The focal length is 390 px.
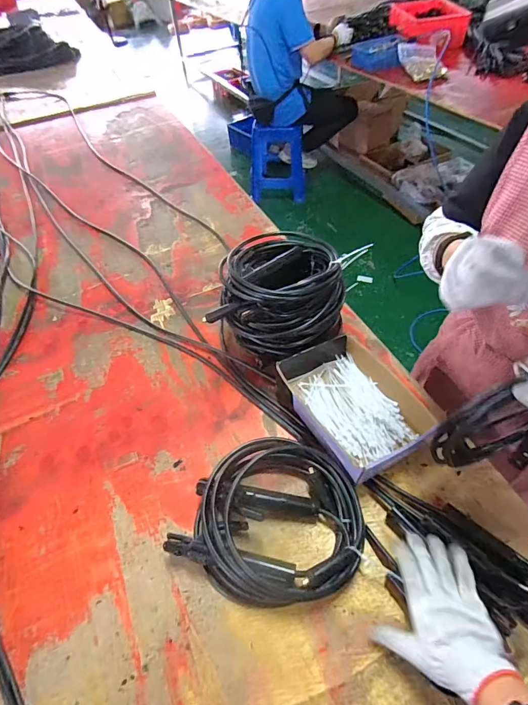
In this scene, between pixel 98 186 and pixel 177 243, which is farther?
pixel 98 186

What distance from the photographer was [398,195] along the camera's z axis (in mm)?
2423

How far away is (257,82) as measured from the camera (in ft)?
7.160

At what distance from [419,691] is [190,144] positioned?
169.8cm

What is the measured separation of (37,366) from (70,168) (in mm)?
976

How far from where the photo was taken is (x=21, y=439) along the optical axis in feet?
2.462

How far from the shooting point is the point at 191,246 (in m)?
1.111

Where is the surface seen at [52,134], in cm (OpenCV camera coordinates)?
(-92.2, -94.9, 168.2)

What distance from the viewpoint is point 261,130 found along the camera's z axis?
2.426 m

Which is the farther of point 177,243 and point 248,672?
point 177,243

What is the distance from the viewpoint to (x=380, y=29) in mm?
2137

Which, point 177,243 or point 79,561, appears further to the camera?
point 177,243

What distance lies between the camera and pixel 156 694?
50.4 centimetres

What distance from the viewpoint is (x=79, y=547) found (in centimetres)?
61.8

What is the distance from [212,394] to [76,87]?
2.130 metres

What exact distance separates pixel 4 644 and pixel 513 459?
79.7cm

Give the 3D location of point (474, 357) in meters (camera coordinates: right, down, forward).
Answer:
(0.362, 0.008, 0.670)

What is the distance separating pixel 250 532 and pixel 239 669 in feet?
0.548

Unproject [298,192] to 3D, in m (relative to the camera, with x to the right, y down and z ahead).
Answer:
(0.224, -1.031, 2.489)

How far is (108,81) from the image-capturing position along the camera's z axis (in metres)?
2.160

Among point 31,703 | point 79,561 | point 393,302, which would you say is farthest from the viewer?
point 393,302

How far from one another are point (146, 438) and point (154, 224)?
739 mm

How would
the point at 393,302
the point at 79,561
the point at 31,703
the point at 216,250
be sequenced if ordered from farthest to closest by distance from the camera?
the point at 393,302 > the point at 216,250 > the point at 79,561 > the point at 31,703
